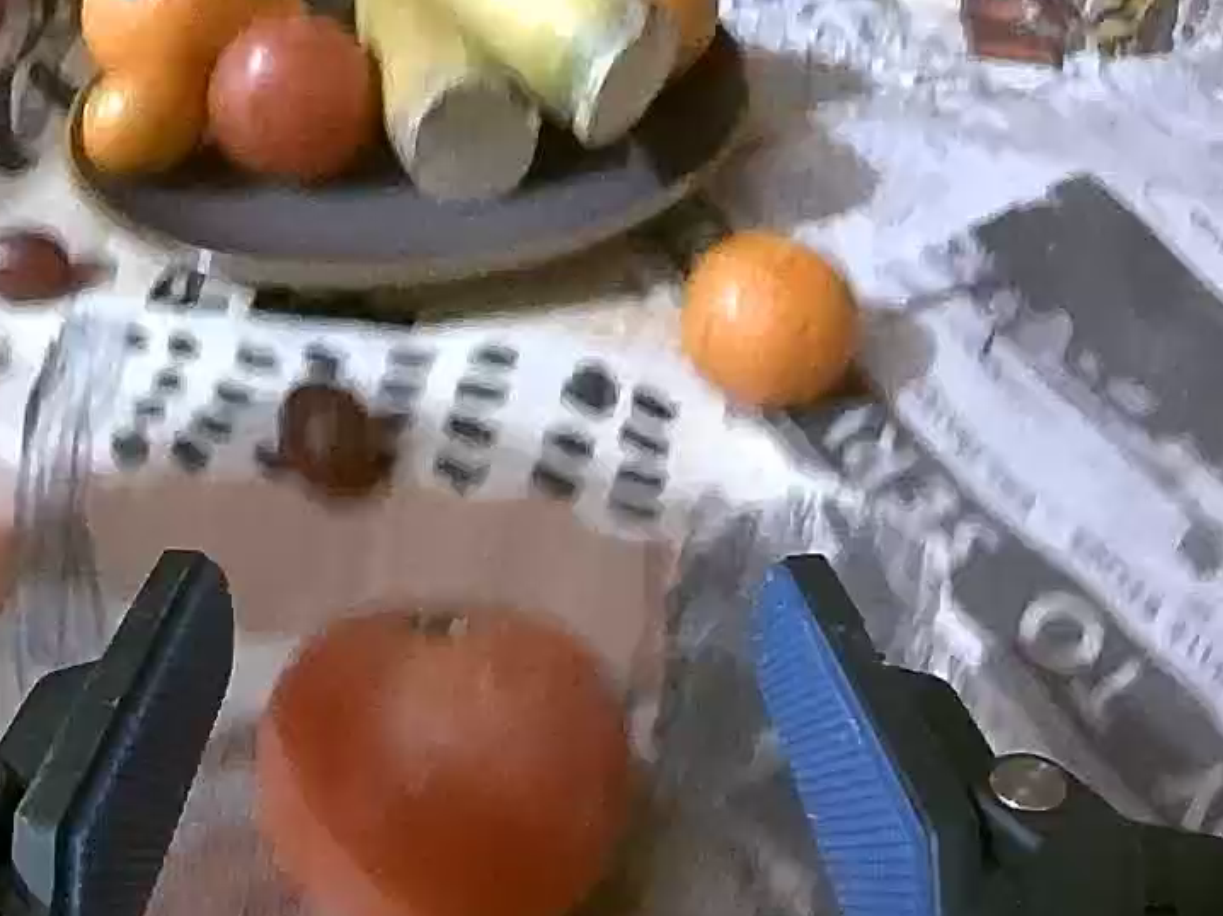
The location of the dark round plate at (361,232): how do I move the small orange at (769,324) there, using the camera's left/right, up/down and forward/back? A rough figure will do. left 0.09 metres, then up 0.02 metres, then forward 0.06 metres
Is the gripper opening of 0.05 metres wide enough to fit around the small orange at (769,324)? yep
